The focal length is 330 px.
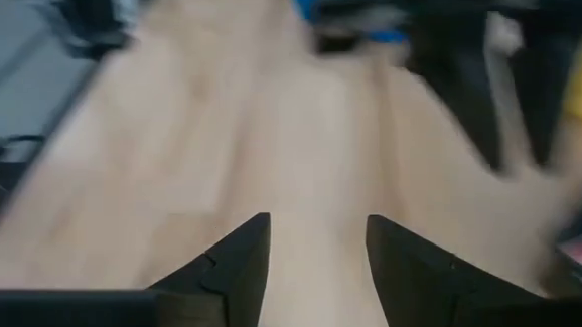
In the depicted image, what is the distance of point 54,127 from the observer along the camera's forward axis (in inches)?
13.45

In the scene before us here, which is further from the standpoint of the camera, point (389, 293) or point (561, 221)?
point (561, 221)

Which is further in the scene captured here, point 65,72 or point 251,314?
point 65,72

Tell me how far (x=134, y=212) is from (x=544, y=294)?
0.288 meters

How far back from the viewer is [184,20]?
44.3 centimetres

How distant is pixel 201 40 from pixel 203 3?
0.319ft

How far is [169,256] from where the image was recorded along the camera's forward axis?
0.775 feet

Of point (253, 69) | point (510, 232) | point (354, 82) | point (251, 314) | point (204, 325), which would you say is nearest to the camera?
point (204, 325)

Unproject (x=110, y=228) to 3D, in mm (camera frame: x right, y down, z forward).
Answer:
(-142, 51, 256)

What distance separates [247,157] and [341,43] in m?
0.135

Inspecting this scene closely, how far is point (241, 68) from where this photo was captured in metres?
0.362

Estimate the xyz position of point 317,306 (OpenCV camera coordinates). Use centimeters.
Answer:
(1.7, 8.9, 20.3)

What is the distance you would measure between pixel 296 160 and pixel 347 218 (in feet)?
0.223

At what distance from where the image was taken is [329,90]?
1.061ft

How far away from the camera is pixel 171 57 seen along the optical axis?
39.3 cm

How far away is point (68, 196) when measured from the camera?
0.282 m

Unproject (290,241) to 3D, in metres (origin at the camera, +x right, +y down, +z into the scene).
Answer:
(0.000, 0.056, 0.231)

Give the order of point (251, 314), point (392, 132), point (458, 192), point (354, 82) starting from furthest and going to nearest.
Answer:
point (354, 82) > point (392, 132) > point (458, 192) > point (251, 314)

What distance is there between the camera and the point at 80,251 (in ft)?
0.813

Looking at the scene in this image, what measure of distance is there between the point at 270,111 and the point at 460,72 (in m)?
0.194

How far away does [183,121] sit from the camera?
1.055ft

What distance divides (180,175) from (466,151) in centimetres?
23.6

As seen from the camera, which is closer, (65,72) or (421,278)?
(421,278)
